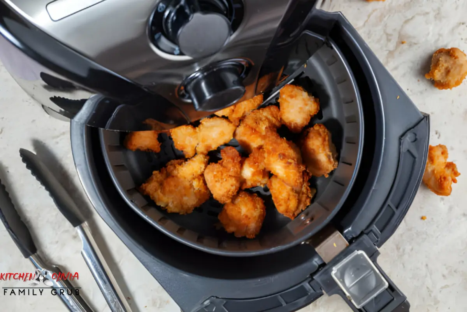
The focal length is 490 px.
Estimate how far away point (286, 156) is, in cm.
44.3
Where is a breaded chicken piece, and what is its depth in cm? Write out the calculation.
Position in the image: (179, 185)
Edge pixels: (143, 194), (203, 176)
Apparent size = sqrt((203 - 143)**2 + (194 - 176)**2) = 63 px
True size ~ 5.8 cm
Depth = focal length * true size / apparent size = 490 * 5.8 / 63 = 45.1 cm
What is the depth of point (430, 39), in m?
0.51
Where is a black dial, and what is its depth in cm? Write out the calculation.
Position in the image: (215, 85)
Edge pixels: (183, 99), (250, 65)
Apparent size = sqrt((250 - 183)**2 + (99 - 65)**2) = 75 px
True size ~ 5.0 cm
Depth = focal length * true size / apparent size = 490 * 5.0 / 75 = 32.7 cm
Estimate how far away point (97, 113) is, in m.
0.34
